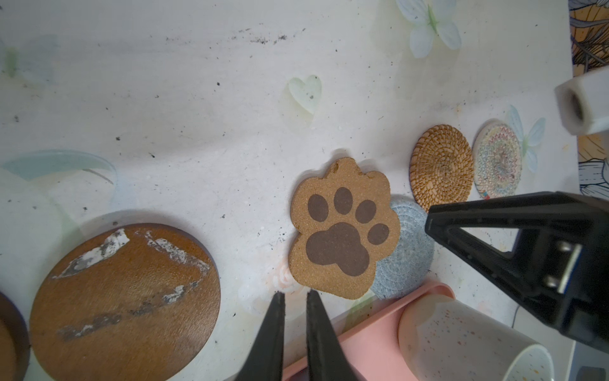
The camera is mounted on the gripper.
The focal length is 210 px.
If the tan paw-shaped coaster @ x=345, y=221 were picked up and set down at the scuffed brown disc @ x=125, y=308, it would have traveled across the image to the left.
The answer for where the tan paw-shaped coaster @ x=345, y=221 is vertically in the image relative to the scuffed brown disc is up.
